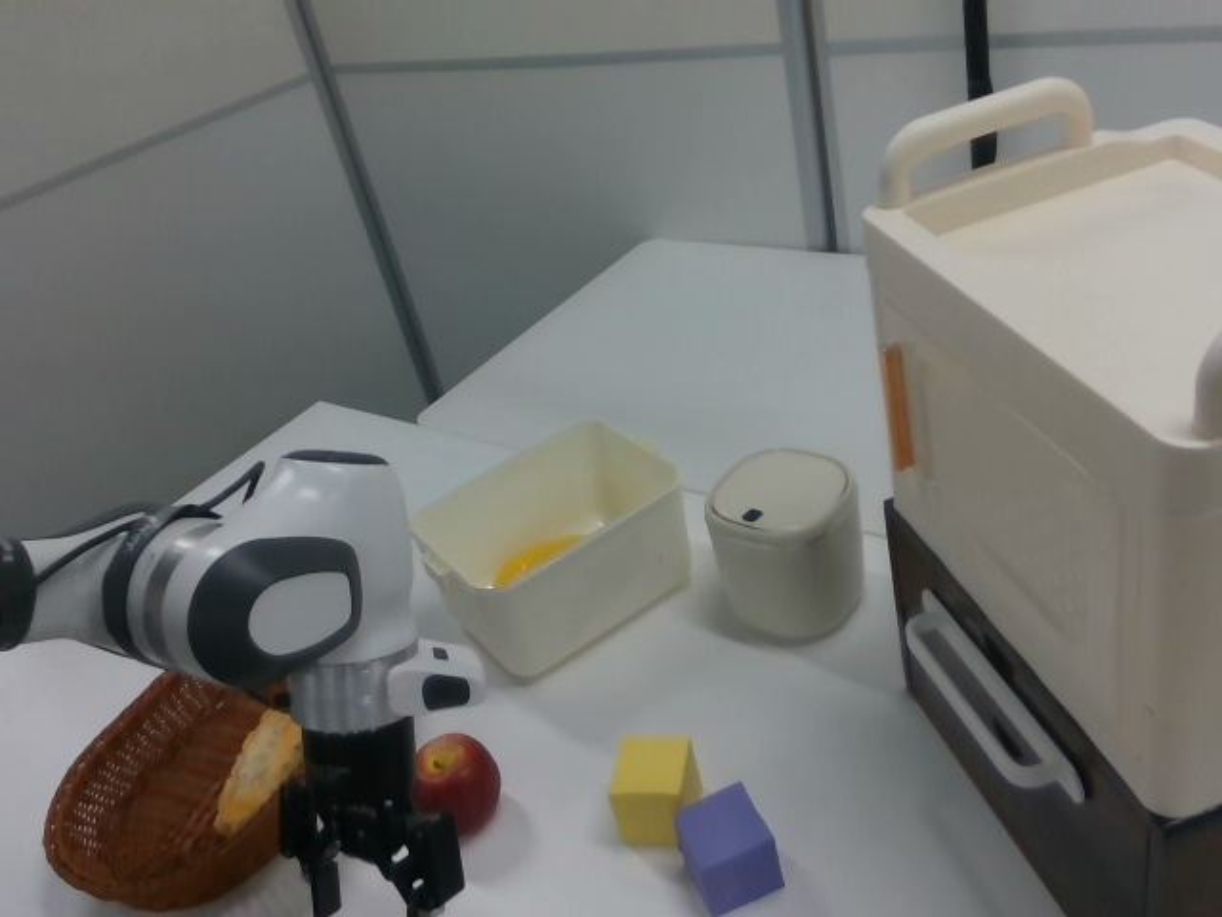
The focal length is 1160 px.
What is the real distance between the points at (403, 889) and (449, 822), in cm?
5.6
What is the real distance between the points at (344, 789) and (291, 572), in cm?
17.8
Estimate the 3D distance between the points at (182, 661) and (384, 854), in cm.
21.0
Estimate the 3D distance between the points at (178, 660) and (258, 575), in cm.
7.1
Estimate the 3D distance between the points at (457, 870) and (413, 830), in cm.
4.1
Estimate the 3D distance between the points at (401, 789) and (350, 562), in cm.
17.4
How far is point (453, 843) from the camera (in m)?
0.783
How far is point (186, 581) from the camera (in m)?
0.659
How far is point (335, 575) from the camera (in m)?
0.700
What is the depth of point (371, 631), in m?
0.748
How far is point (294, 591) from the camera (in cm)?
67.7
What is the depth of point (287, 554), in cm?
68.0
